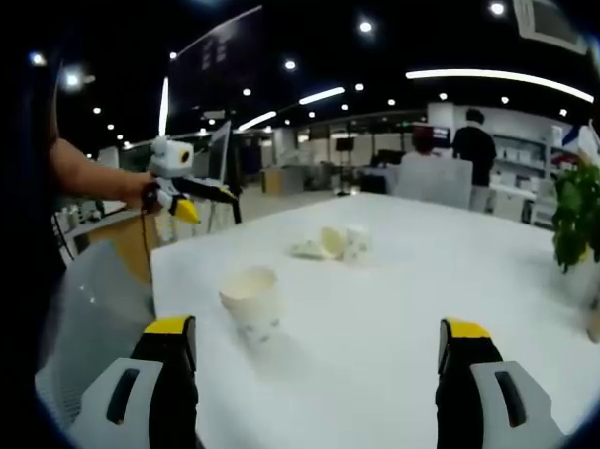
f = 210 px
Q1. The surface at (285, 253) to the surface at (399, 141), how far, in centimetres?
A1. 542

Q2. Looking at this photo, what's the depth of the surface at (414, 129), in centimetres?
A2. 240

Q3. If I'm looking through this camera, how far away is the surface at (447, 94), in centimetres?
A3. 312

